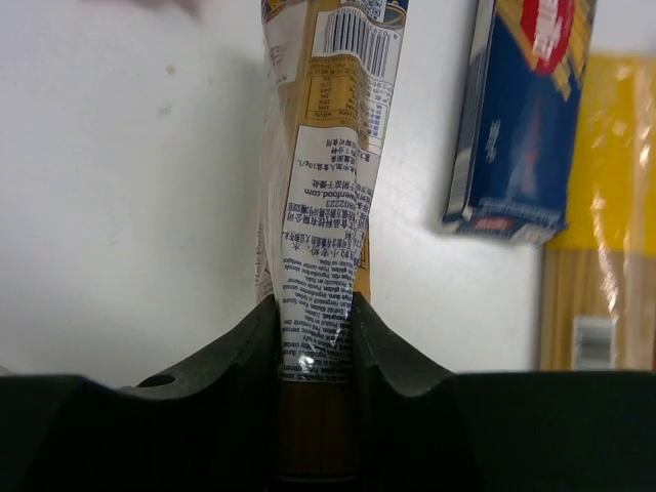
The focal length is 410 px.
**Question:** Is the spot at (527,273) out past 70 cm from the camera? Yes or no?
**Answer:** no

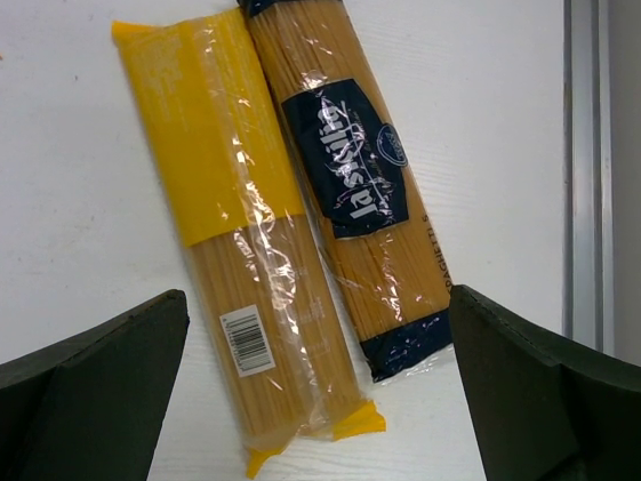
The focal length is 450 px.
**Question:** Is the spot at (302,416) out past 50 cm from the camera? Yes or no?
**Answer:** no

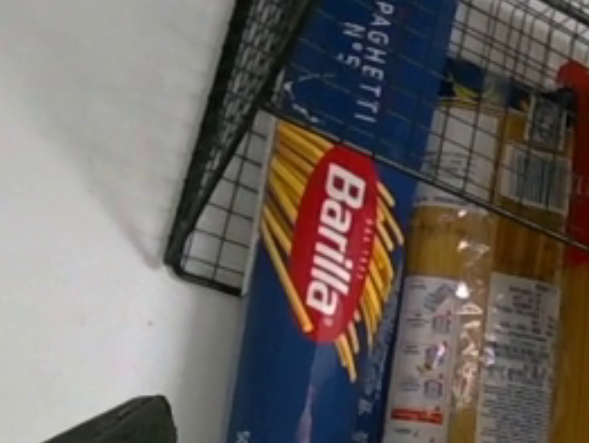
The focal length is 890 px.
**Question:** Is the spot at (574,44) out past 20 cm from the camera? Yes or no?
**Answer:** yes

